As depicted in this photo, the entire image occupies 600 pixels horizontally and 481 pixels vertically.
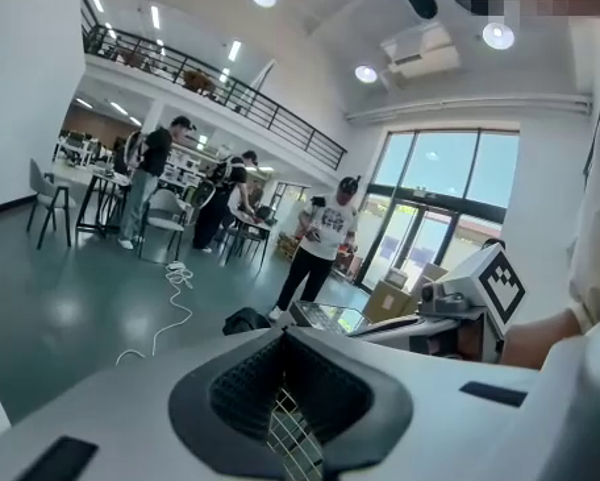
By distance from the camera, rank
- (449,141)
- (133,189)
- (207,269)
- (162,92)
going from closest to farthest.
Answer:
(133,189), (207,269), (162,92), (449,141)

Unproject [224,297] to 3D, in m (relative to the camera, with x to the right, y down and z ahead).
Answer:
(-0.844, 0.649, 2.111)

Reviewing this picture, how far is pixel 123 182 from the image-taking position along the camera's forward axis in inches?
68.75

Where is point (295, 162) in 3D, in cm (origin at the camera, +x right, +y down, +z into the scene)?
(-11.0, -215.4, 525.0)

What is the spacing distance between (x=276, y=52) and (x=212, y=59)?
5.966 ft

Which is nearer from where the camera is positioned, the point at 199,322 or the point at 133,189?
the point at 199,322

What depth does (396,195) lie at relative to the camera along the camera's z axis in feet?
15.801

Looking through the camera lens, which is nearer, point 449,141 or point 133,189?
point 133,189

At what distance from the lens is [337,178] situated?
19.724 feet

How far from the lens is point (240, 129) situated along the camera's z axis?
4.322 m

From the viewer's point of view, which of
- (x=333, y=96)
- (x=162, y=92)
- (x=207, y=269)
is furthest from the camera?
(x=333, y=96)

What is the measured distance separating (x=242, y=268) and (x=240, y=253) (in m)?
0.636

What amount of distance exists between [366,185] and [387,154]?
1083 mm

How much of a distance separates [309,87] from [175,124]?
4752mm

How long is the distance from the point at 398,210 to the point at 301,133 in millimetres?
3355

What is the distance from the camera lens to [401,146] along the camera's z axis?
4852 millimetres

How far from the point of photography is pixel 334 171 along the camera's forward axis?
5.961m

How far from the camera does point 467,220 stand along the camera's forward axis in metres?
3.445

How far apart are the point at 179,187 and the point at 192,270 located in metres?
2.978

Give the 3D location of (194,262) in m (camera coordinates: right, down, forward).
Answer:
(-1.445, 0.323, 2.500)

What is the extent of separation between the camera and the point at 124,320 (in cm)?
109.1

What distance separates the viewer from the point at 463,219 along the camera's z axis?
351.5 cm

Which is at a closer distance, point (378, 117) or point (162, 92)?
point (162, 92)
